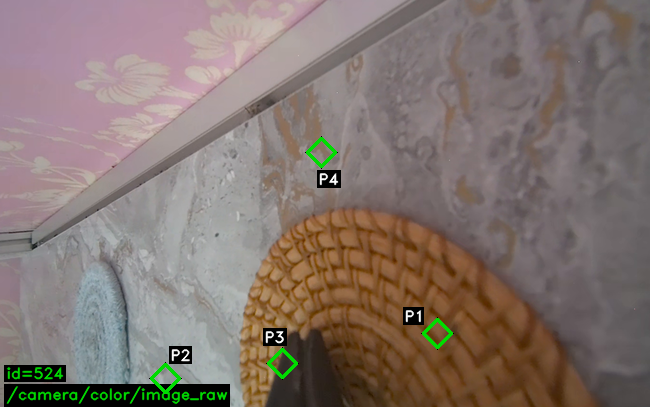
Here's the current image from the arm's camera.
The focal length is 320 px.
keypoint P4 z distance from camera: 4 inches.
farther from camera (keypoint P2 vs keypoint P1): Keypoint P2.
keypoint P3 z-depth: 3 inches.
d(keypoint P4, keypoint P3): 2 inches.
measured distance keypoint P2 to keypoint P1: 6 inches.
